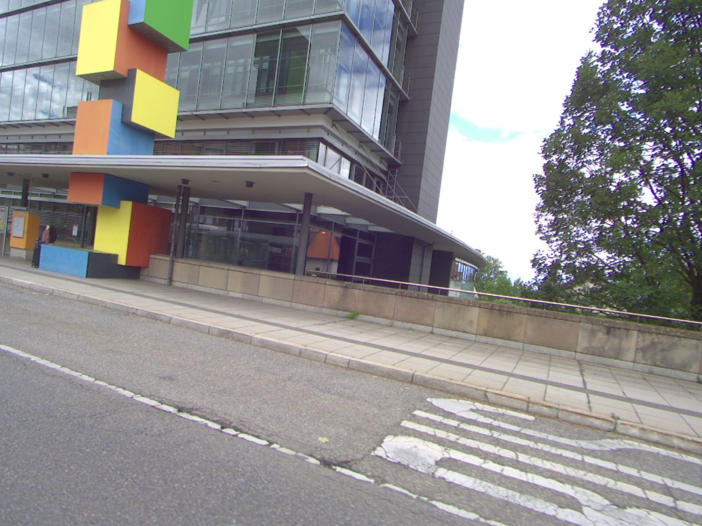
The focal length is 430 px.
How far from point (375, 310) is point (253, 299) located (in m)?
3.84

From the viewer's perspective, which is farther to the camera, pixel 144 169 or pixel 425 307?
pixel 144 169

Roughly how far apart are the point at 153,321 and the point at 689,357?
33.5ft

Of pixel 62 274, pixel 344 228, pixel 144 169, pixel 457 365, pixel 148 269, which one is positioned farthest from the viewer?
pixel 344 228

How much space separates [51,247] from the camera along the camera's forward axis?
44.8 feet

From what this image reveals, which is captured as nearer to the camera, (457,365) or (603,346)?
(457,365)

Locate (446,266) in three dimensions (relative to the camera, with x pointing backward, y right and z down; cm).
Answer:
(-3062, 667, 26)

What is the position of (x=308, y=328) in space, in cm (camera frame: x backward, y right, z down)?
(-884, -88, 130)

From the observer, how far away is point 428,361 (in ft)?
23.3

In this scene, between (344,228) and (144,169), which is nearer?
(144,169)

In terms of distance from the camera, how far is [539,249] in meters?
14.8

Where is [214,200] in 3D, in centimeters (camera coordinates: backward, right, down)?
(-1869, -595, -261)

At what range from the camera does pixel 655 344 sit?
8624mm

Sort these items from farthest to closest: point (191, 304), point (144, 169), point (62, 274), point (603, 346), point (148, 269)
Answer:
point (148, 269), point (62, 274), point (144, 169), point (191, 304), point (603, 346)

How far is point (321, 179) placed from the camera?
393 inches

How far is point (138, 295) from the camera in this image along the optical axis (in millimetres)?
10490

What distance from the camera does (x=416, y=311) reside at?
10.6m

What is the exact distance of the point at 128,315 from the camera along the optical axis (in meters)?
8.53

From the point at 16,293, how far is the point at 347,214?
10490mm

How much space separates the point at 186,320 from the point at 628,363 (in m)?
8.67

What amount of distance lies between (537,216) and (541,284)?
2.45 meters

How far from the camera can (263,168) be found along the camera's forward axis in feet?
32.5

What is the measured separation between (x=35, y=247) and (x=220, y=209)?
812cm
